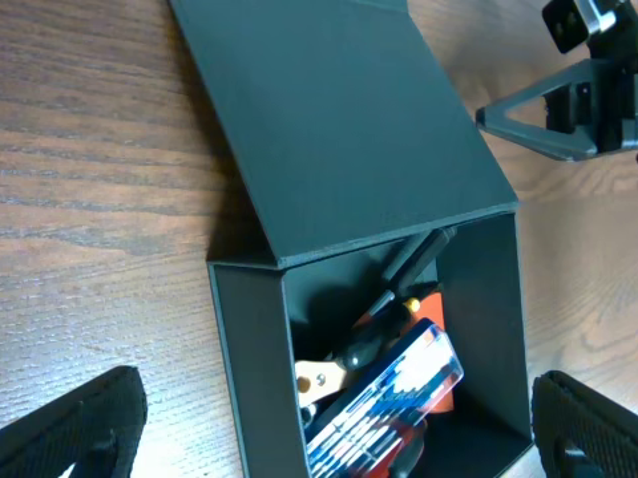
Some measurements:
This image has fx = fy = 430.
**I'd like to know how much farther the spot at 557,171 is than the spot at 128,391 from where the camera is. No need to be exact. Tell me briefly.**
Around 41 centimeters, I think.

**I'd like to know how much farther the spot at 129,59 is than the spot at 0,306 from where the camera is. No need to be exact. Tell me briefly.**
Around 3 centimeters, I think.

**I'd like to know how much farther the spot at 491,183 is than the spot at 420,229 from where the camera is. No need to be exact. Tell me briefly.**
Around 5 centimeters, I think.

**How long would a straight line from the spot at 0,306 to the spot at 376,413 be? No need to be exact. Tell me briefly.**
About 21 centimeters apart.

